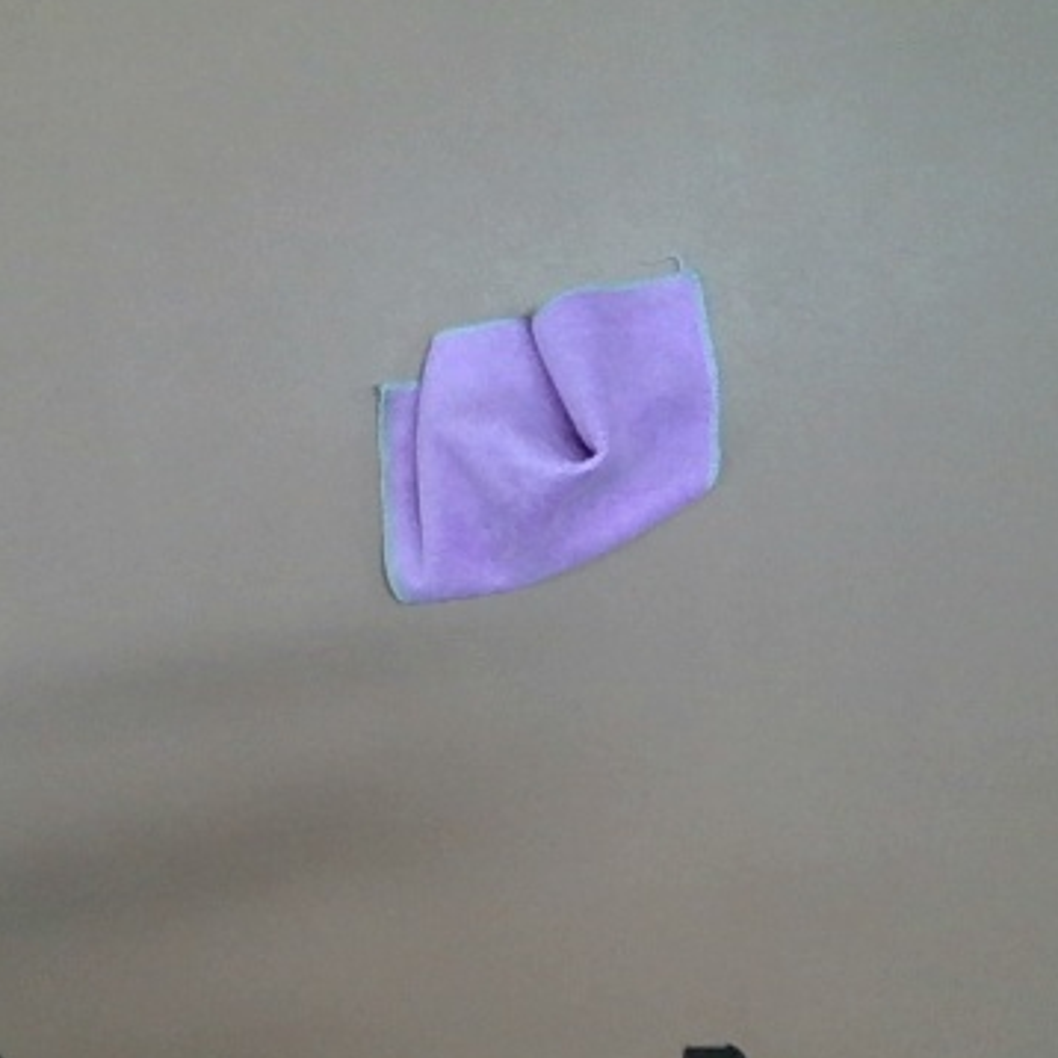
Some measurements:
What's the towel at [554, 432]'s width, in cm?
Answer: Best guess: 17.6 cm.
